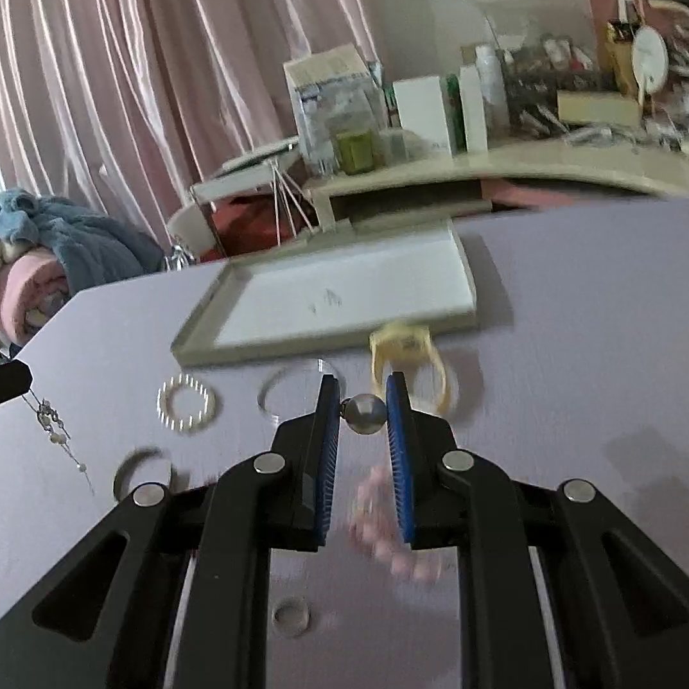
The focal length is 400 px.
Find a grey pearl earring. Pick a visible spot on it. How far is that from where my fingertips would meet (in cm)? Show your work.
Where the fingertips would meet: pixel (366, 396), depth ≈ 12.9 cm
Grey pearl earring: pixel (366, 413), depth ≈ 12.5 cm
Forward = object depth - fingertip depth = 12.5 - 12.9 = -0.4 cm
Right of the fingertips ≈ 0.0 cm
Down from the fingertips ≈ 0.5 cm
Total distance = √(forward² + right² + down²) = √((-0.4)² + 0.0² + 0.5²) = 0.6 cm
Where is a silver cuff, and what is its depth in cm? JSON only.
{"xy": [140, 470], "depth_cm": 26.4}
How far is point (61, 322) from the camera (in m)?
0.58
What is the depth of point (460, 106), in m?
0.82
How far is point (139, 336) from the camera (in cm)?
46.0
